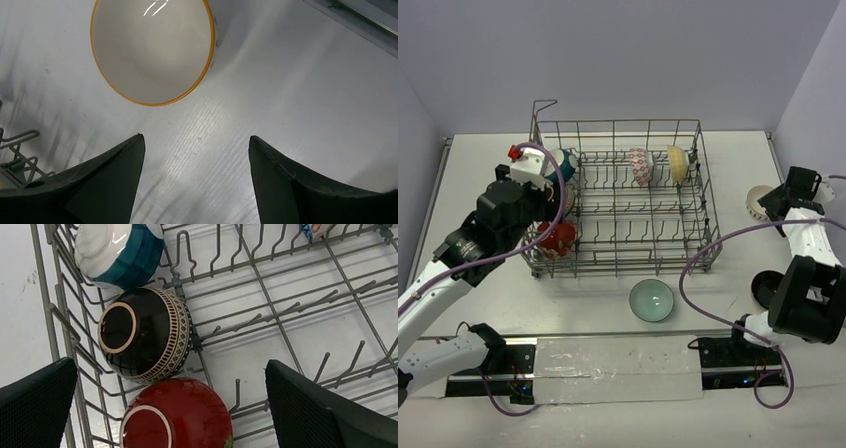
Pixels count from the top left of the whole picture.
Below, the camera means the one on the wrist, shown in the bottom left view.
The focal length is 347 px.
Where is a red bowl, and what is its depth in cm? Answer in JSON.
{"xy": [176, 433], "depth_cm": 30.3}
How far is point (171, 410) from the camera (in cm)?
31.6
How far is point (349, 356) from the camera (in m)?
0.449
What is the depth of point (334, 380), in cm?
43.5
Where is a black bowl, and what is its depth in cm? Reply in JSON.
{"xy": [145, 331], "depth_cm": 35.0}
